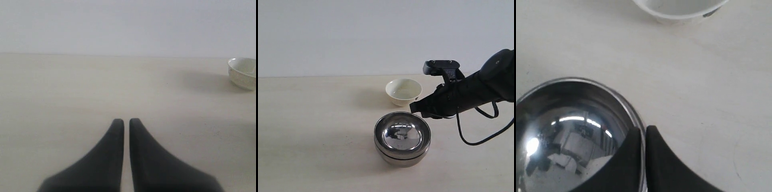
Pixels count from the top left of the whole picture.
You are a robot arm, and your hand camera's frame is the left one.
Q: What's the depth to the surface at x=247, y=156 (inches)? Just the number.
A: 13.5
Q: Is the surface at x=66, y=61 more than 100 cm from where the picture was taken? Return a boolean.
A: False
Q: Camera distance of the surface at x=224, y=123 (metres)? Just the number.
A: 0.413
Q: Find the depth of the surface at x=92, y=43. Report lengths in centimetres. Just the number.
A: 66.8
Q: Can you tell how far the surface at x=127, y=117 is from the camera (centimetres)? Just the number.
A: 41.9
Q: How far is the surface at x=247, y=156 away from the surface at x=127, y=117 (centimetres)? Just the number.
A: 22.9
